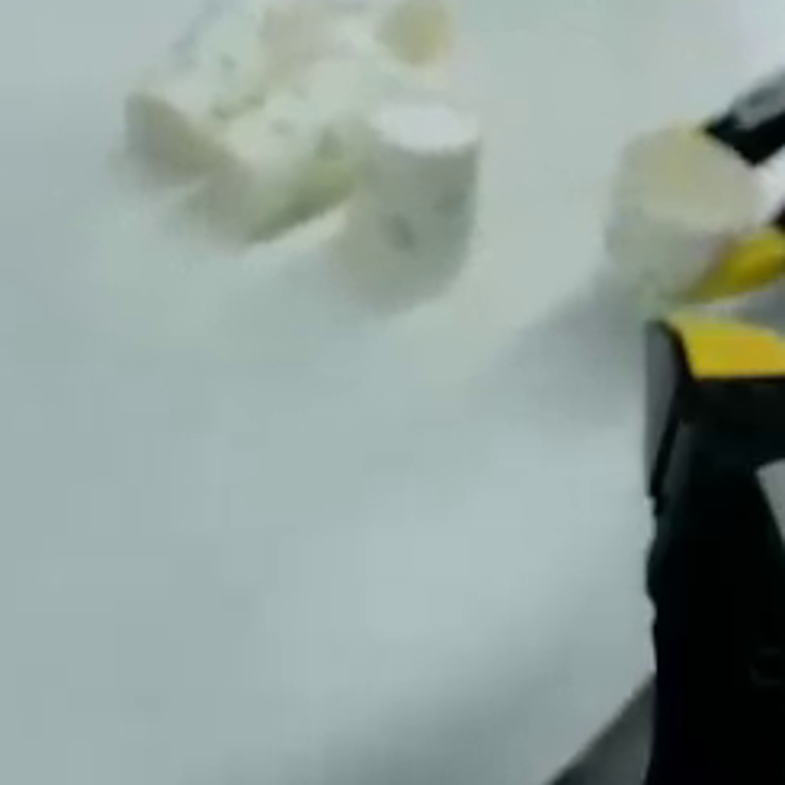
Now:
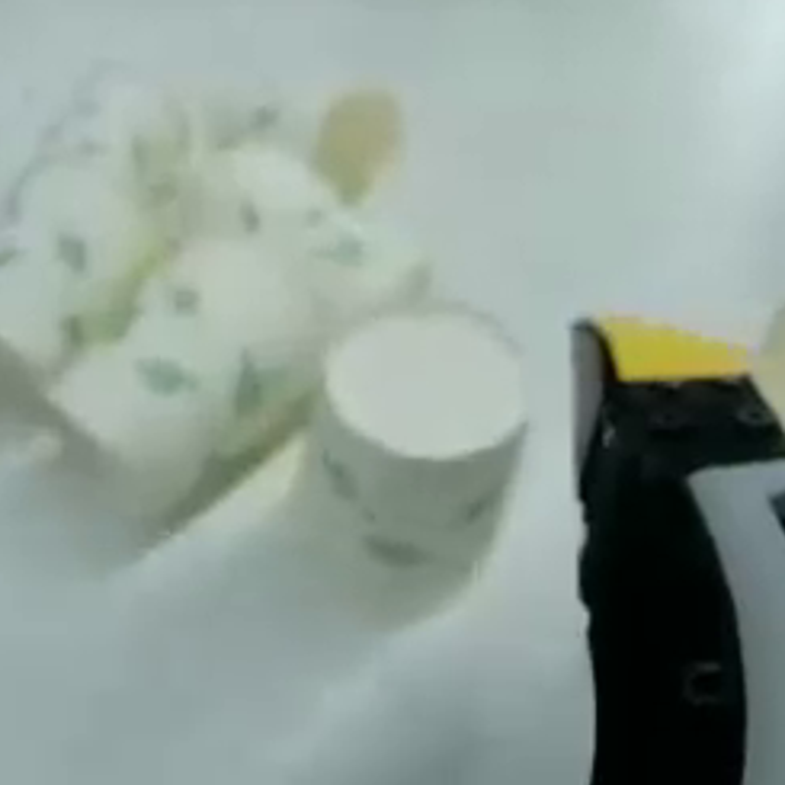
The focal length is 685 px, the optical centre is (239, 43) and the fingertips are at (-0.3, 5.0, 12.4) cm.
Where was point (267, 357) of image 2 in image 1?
[341, 129]
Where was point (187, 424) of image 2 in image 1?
[290, 157]
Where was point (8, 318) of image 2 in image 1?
[183, 101]
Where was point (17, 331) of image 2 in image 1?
[189, 108]
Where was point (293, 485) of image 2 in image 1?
[342, 228]
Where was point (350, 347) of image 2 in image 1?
[389, 108]
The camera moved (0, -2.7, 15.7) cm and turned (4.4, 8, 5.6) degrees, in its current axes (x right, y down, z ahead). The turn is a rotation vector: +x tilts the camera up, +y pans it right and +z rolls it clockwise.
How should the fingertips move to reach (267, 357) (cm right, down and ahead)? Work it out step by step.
Match in image 1: (341, 129)
Lens distortion: too large to triangulate
Depth ≈ 19.4 cm
Right of the camera ≈ 0.8 cm
Down from the camera ≈ 9.6 cm
From the fingertips = (right, down, depth) - fingertips = (0.8, 9.6, 19.4) - (-0.3, 5.0, 12.4) = (1.1, 4.6, 7.0) cm
Is that point where the fingertips would close? no
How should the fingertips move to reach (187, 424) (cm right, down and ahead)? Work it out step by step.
Match in image 1: (290, 157)
Lens distortion: too large to triangulate
Depth ≈ 17.4 cm
Right of the camera ≈ -1.5 cm
Down from the camera ≈ 10.9 cm
From the fingertips = (right, down, depth) - fingertips = (-1.5, 10.9, 17.4) - (-0.3, 5.0, 12.4) = (-1.2, 5.9, 5.0) cm
Is that point where the fingertips would close? no
